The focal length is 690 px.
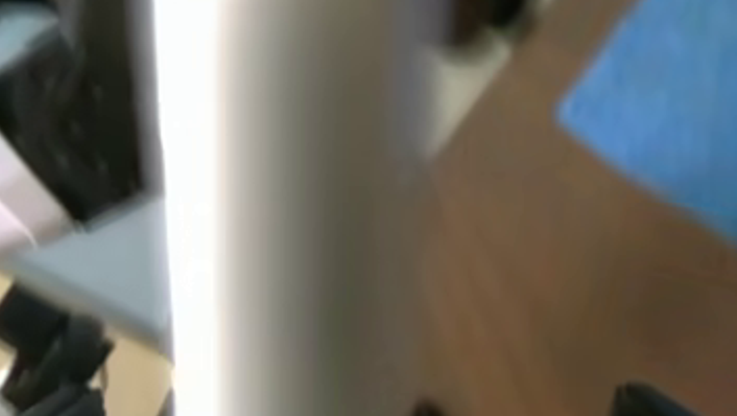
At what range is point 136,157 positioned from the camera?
21.5cm

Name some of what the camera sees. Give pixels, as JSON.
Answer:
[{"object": "shaft", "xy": [287, 220]}]

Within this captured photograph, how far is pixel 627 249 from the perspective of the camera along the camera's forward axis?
49.6 centimetres

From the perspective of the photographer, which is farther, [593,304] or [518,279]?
[518,279]

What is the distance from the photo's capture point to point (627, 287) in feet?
1.566

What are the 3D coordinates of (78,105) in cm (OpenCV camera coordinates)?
(-9.0, -3.2, 20.8)

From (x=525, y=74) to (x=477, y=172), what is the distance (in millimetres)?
132

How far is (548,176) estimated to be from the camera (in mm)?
634

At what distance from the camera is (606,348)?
467mm

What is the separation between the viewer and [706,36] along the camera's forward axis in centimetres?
53.7

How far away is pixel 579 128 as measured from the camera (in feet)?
2.059

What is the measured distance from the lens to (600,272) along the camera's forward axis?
0.507 m

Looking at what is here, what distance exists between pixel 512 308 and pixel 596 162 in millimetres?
142

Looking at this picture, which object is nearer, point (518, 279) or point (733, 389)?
point (733, 389)

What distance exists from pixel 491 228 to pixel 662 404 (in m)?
0.592

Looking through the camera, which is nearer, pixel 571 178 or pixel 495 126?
pixel 571 178

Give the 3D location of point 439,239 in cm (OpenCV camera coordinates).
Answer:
(7.8, 3.4, 75.8)

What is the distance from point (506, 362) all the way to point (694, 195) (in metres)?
0.192
